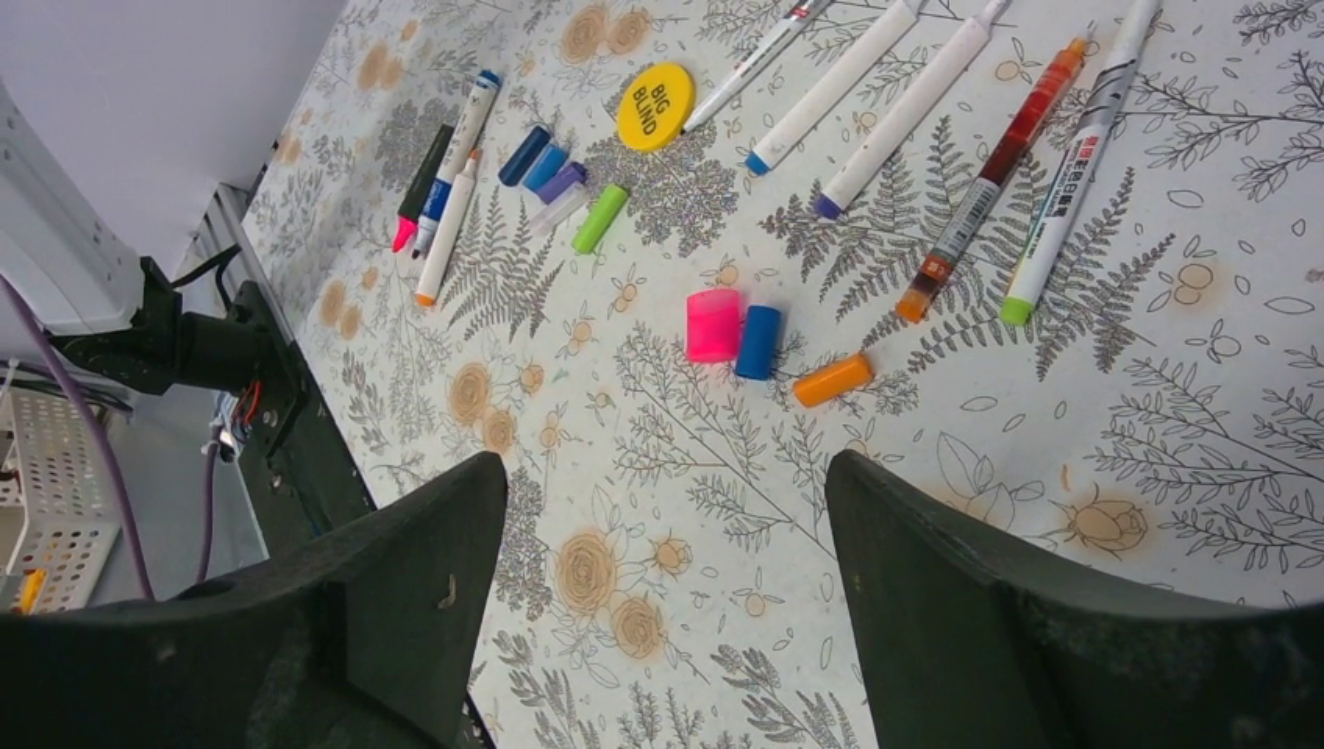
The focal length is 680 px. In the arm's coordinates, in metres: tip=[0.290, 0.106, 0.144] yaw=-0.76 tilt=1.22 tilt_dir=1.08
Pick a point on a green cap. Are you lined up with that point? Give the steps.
Green cap: at (614, 195)
Spot straight below the gripper: (883, 504)
Gap right in the picture: about -0.129 m
Gap up in the picture: about 0.172 m
Picture right, in the arm's axes = (cos(yaw), sin(yaw)) = (cos(-0.76), sin(-0.76)) = (0.725, -0.689)
Picture up, in the arm's axes = (-sin(yaw), cos(yaw)) = (0.689, 0.725)
Move = gap right * picture right + gap up * picture up = -0.129 * (0.725, -0.689) + 0.172 * (0.689, 0.725) = (0.025, 0.214) m
Target = tip + move = (0.290, 0.106) + (0.025, 0.214) = (0.315, 0.320) m
Distance to move = sqrt(0.025^2 + 0.214^2) = 0.215 m
Lined up (within 0.02 m)? 0.215 >= 0.02, so no
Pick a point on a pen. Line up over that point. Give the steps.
Pen: at (1068, 63)
Spot straight below the gripper: (883, 504)
Gap right in the picture: about 0.085 m
Gap up in the picture: about 0.153 m
Picture right, in the arm's axes = (cos(yaw), sin(yaw)) = (cos(-0.76), sin(-0.76)) = (0.725, -0.689)
Picture up, in the arm's axes = (-sin(yaw), cos(yaw)) = (0.689, 0.725)
Move = gap right * picture right + gap up * picture up = 0.085 * (0.725, -0.689) + 0.153 * (0.689, 0.725) = (0.167, 0.052) m
Target = tip + move = (0.290, 0.106) + (0.167, 0.052) = (0.457, 0.158) m
Distance to move = sqrt(0.167^2 + 0.052^2) = 0.175 m
Lined up to begin with (within 0.02 m)? 0.175 >= 0.02, so no
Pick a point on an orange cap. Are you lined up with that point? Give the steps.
Orange cap: at (848, 375)
Spot straight below the gripper: (883, 504)
Gap right in the picture: about -0.007 m
Gap up in the picture: about 0.050 m
Picture right, in the arm's axes = (cos(yaw), sin(yaw)) = (cos(-0.76), sin(-0.76)) = (0.725, -0.689)
Picture up, in the arm's axes = (-sin(yaw), cos(yaw)) = (0.689, 0.725)
Move = gap right * picture right + gap up * picture up = -0.007 * (0.725, -0.689) + 0.050 * (0.689, 0.725) = (0.029, 0.041) m
Target = tip + move = (0.290, 0.106) + (0.029, 0.041) = (0.319, 0.147) m
Distance to move = sqrt(0.029^2 + 0.041^2) = 0.050 m
Lined up (within 0.02 m)? 0.050 >= 0.02, so no
